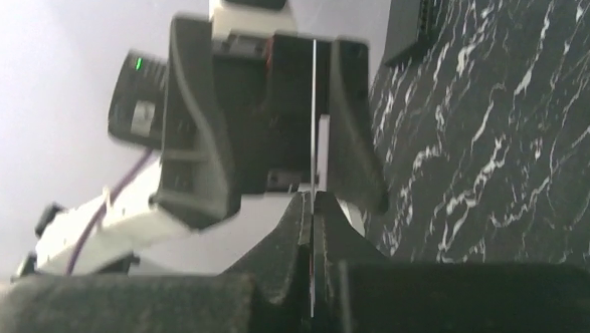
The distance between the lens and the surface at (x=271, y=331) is 2.0 in.
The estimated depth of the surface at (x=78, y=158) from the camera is 31.9 in.
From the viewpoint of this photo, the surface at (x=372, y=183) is 8.3 in away.
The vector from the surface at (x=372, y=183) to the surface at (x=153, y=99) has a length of 6.9 in.
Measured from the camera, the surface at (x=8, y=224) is 32.7 in away.
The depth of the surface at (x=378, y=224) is 26.5 in.
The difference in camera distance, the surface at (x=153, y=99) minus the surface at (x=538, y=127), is -3.9 in.
